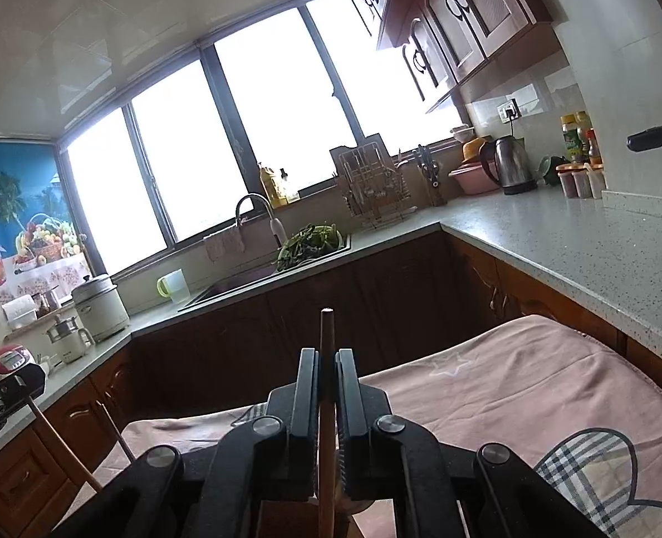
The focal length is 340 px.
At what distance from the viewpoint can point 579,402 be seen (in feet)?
0.87

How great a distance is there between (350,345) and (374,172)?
2.585 feet

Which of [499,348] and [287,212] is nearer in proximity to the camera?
[499,348]

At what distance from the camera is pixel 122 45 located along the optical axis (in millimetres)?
1372

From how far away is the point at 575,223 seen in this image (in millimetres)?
623

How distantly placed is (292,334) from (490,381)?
1.02 metres

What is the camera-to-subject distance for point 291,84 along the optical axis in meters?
1.83

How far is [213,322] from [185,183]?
1105 mm

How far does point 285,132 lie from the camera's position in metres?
1.90

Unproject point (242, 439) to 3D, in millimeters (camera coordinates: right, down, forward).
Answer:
(-21, 40, 72)

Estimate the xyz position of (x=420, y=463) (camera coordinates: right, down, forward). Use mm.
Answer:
(20, 42, 64)

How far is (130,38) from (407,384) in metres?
2.10

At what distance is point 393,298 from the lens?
4.201 feet

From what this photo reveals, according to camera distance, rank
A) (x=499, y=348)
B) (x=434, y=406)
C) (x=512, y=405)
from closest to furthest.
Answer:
(x=512, y=405) → (x=434, y=406) → (x=499, y=348)

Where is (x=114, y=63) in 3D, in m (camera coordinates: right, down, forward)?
(-1.313, -1.258, 1.502)

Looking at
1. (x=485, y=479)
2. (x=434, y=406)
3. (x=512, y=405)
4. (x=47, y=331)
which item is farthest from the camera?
(x=47, y=331)

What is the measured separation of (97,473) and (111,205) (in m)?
2.14

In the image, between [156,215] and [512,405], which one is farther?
[156,215]

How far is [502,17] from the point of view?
63.1 centimetres

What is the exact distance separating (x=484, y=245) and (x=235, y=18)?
1992mm

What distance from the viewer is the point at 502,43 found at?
27.14 inches

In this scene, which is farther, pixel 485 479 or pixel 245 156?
pixel 245 156

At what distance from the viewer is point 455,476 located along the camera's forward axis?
0.211 feet
